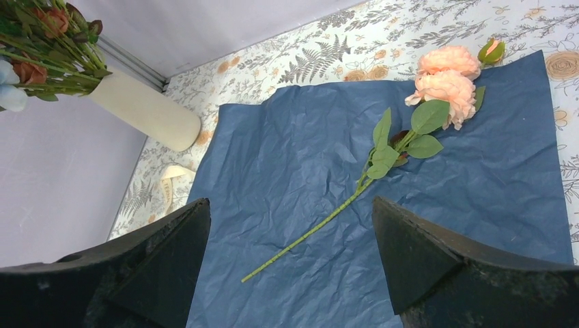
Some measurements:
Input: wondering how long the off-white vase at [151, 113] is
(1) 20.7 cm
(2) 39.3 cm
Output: 1
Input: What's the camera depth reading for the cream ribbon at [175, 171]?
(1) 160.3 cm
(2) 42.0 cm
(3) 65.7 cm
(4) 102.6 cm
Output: 3
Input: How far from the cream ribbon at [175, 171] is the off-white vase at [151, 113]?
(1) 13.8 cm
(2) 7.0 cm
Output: 1
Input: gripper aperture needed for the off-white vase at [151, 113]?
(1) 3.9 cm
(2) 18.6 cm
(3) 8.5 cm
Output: 3
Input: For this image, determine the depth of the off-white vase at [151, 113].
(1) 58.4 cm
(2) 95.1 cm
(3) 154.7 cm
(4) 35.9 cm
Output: 1
